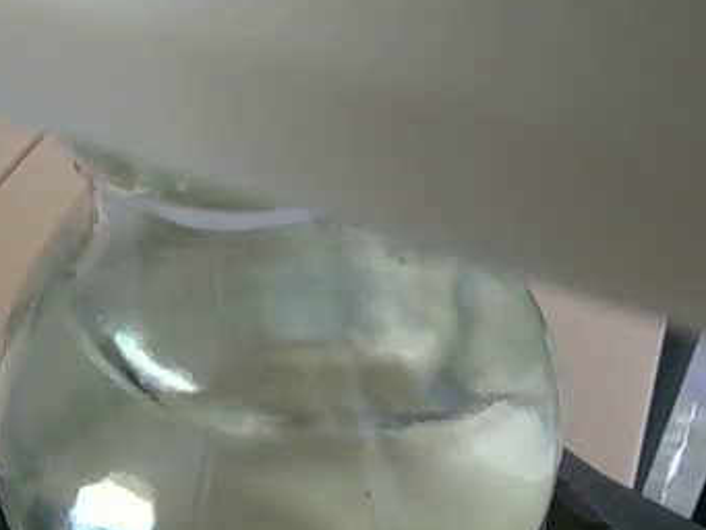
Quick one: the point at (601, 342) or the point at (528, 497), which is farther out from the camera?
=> The point at (601, 342)
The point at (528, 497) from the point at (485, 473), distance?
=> 0.9 centimetres
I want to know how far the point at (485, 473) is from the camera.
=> 8.3 centimetres
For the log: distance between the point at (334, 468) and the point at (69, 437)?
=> 2.7 centimetres
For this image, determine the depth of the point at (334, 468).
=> 7.4 centimetres
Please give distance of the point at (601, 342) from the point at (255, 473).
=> 19.5 centimetres
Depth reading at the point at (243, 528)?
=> 7.3 centimetres
